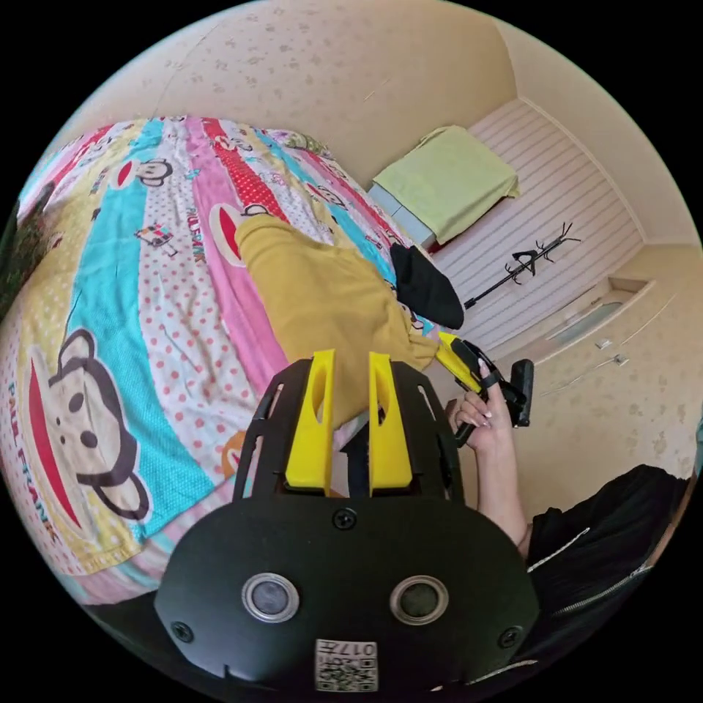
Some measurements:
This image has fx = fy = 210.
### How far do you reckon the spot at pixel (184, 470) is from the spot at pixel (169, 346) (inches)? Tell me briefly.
The distance from the spot at pixel (184, 470) to the spot at pixel (169, 346) is 5.1 inches.

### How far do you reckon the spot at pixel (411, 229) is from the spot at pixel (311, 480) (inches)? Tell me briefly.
The distance from the spot at pixel (411, 229) to the spot at pixel (311, 480) is 86.2 inches.

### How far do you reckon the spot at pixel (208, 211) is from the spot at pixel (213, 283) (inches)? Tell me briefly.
The distance from the spot at pixel (208, 211) to the spot at pixel (213, 283) is 8.3 inches.

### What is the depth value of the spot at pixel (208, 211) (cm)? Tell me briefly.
From the viewpoint of this photo, the spot at pixel (208, 211) is 28.7 centimetres away.

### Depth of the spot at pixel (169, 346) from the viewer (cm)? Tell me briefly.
The spot at pixel (169, 346) lies at roughly 17.0 centimetres from the camera.

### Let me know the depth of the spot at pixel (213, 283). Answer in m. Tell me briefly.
The depth of the spot at pixel (213, 283) is 0.245 metres.

